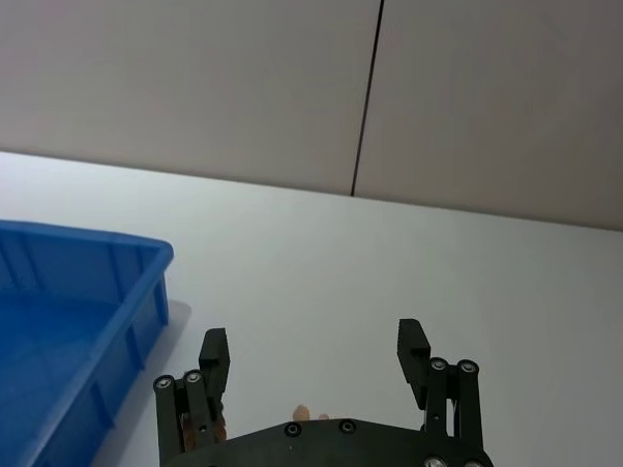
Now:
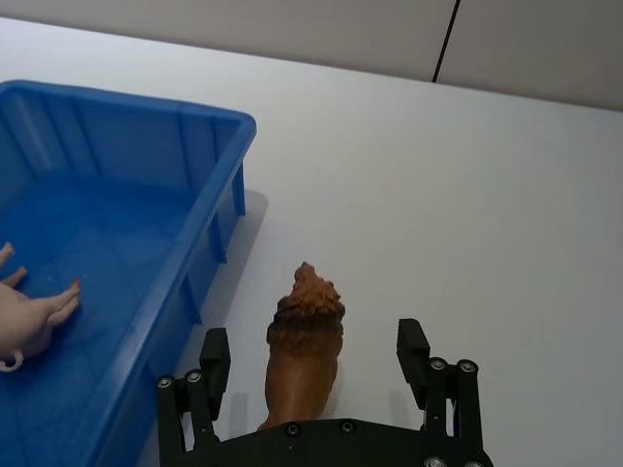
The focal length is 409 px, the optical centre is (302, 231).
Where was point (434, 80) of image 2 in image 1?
[351, 193]
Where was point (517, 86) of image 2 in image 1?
[419, 196]
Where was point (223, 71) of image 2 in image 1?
[166, 193]
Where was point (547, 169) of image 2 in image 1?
[437, 269]
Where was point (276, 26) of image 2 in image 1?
[214, 154]
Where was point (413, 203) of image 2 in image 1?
[318, 306]
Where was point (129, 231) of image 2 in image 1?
[62, 344]
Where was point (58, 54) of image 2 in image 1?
[21, 182]
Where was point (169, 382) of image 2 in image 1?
on the gripper
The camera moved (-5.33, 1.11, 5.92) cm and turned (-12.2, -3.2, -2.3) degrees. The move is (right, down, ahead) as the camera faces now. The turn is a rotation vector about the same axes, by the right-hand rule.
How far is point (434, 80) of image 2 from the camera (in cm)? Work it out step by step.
Match in image 1: (351, 193)
Lens distortion: small
Corrected for the turn = (351, 193) rotated by (12.2, 3.2, 2.3) degrees = (380, 104)
Shift in x = 380 − 434 = -54 px
Pixels from centre = 380 − 302 = 78 px
Depth = (focal length × move right − pixels from centre × move ahead) / shift = (409 × (-5.33) − 78 × 5.92) / (-54) = (-2179.97 − 461.76) / (-54) = -2641.73 / (-54) = 48.9 cm
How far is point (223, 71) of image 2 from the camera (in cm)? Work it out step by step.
Match in image 1: (166, 193)
Lens distortion: small
Corrected for the turn = (166, 193) rotated by (12.2, 3.2, 2.3) degrees = (189, 98)
Shift in x = 189 − 223 = -34 px
Pixels from centre = 189 − 302 = -113 px
Depth = (focal length × move right − pixels from centre × move ahead) / shift = (409 × (-5.33) − (-113) × 5.92) / (-34) = (-2179.97 − (-668.96)) / (-34) = -1511.01 / (-34) = 44.4 cm
